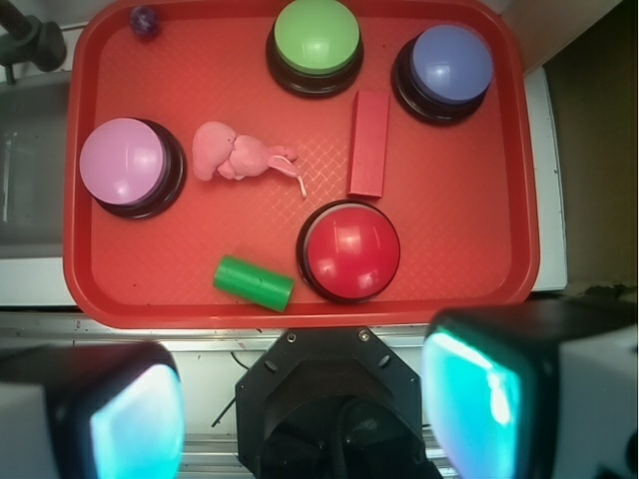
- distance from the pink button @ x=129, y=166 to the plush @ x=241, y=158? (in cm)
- roughly 8.9 centimetres
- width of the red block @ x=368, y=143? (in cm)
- roughly 2.8 centimetres
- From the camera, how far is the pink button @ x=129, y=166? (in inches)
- roughly 10.0 inches
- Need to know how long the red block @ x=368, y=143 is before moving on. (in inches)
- roughly 3.7 inches
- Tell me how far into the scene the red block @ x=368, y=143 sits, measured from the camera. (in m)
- roughly 0.276 metres
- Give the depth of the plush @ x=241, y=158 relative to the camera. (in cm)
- roughly 25.2 centimetres
